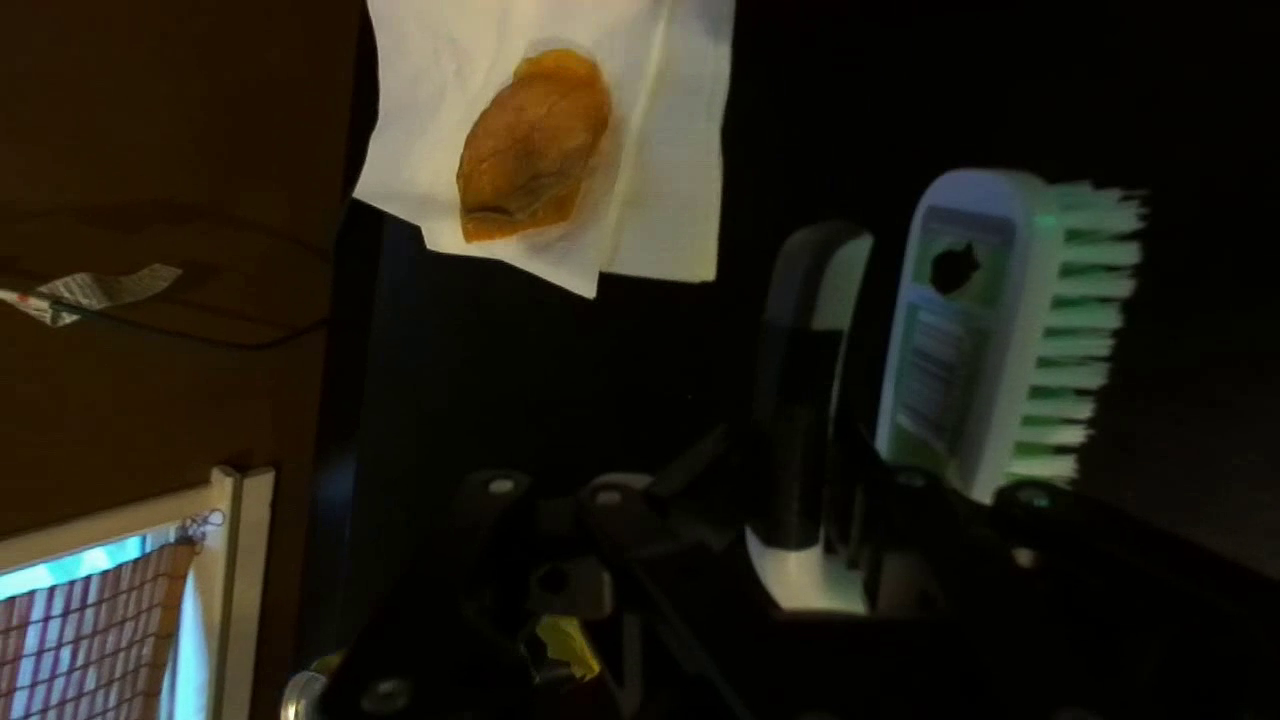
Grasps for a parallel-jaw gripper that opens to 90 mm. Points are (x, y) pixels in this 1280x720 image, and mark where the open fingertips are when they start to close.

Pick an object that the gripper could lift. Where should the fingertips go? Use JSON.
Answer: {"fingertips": [[490, 79], [584, 205]]}

